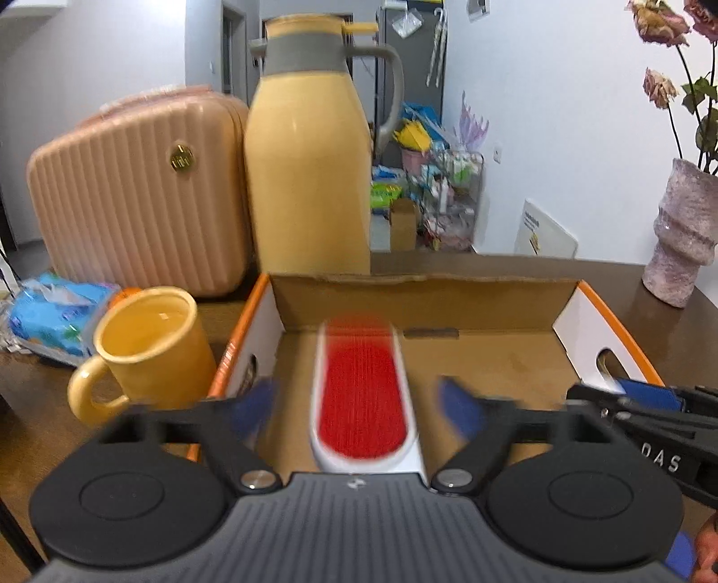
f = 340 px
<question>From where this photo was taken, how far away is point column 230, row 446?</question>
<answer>around 70 millimetres</answer>
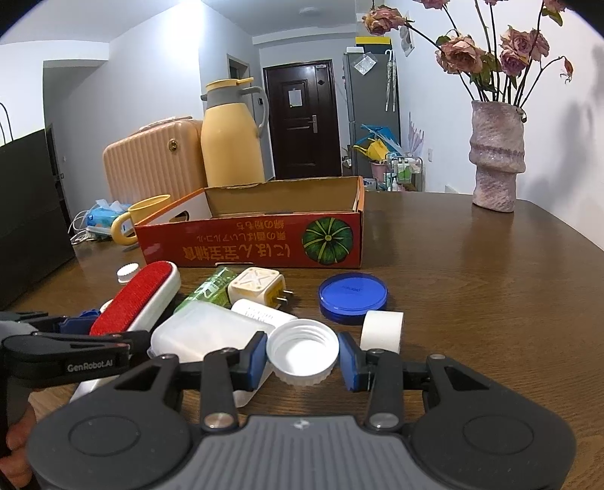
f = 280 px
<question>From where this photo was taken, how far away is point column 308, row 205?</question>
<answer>around 533 millimetres</answer>
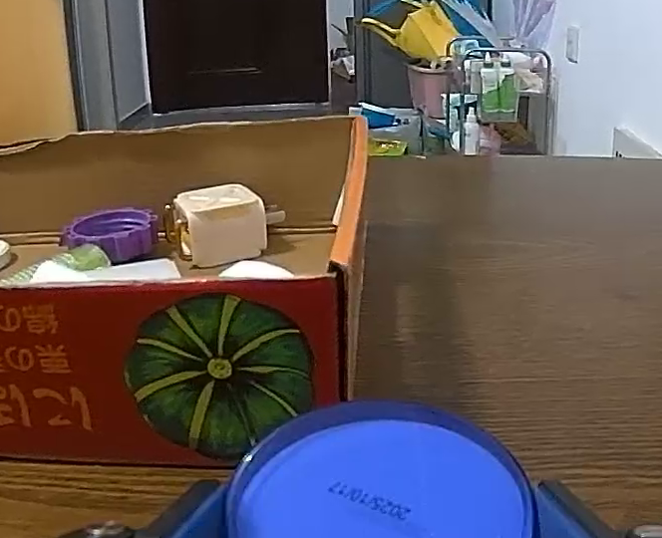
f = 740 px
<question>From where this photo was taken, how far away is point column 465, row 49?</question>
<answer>around 2197 millimetres</answer>
